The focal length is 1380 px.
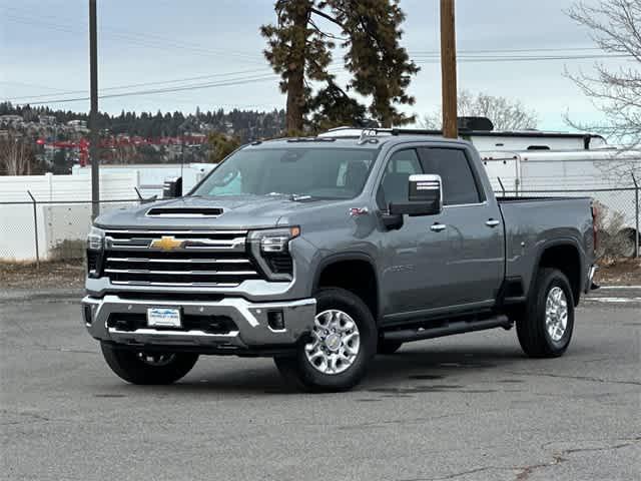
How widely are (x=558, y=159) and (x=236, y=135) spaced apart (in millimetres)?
17235

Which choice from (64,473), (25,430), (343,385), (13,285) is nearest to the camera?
(64,473)

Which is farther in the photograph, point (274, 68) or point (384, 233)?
point (274, 68)

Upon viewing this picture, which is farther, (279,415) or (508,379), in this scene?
(508,379)

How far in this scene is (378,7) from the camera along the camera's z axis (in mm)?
44250

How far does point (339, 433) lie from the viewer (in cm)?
890

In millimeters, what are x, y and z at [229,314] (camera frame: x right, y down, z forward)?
(-688, 559, 10477)

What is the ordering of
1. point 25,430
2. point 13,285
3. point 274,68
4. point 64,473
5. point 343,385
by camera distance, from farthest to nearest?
point 274,68 → point 13,285 → point 343,385 → point 25,430 → point 64,473

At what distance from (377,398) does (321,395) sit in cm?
46

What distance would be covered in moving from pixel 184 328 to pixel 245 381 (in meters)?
1.55

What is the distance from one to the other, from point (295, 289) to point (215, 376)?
2.27m

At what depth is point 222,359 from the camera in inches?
550

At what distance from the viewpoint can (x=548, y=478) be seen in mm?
7367

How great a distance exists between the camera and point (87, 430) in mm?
9133

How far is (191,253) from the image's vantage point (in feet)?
35.1

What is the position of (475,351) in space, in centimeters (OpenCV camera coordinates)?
(163, 117, 1457)

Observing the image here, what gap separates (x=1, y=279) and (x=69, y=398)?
62.4 feet

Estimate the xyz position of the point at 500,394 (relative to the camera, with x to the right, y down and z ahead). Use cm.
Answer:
(142, 121, 1087)

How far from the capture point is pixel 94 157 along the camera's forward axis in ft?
113

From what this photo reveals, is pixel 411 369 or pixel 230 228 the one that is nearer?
pixel 230 228

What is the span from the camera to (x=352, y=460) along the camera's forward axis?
7.90 meters

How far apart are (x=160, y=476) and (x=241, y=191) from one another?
4.89 m

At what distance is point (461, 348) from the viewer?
48.8ft
